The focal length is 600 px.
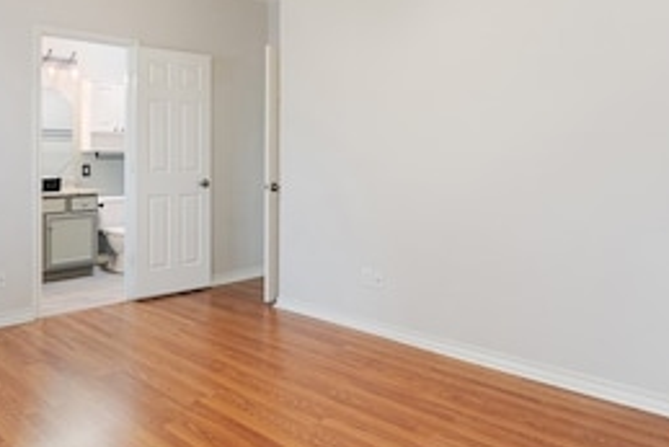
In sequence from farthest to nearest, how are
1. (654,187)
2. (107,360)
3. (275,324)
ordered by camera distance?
(275,324) → (107,360) → (654,187)

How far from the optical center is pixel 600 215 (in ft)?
10.7

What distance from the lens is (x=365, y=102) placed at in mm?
4280

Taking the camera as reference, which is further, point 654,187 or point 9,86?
point 9,86

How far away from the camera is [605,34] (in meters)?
3.14

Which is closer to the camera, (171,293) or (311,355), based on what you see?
(311,355)

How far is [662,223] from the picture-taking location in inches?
121

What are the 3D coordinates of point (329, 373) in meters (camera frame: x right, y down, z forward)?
(-0.05, 0.83, 3.59)

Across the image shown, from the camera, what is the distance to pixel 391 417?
120 inches

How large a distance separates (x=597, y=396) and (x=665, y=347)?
1.44 feet

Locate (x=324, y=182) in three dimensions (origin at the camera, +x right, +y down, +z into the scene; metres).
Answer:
(-0.10, -0.35, 4.60)

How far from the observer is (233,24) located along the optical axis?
562 cm

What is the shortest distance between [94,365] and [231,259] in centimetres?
242

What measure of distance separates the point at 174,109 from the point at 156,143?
1.17 feet

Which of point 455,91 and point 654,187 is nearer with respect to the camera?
point 654,187

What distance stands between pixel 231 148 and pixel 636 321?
3.82 metres

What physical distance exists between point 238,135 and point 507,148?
120 inches

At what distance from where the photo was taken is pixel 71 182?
6.92 m

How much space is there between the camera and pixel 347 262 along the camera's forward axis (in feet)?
14.8

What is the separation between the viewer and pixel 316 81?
458 cm

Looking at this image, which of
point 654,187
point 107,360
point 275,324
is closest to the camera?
point 654,187

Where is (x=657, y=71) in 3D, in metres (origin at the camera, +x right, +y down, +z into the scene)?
(1.56, -0.77, 3.00)

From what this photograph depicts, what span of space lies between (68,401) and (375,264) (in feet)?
7.06
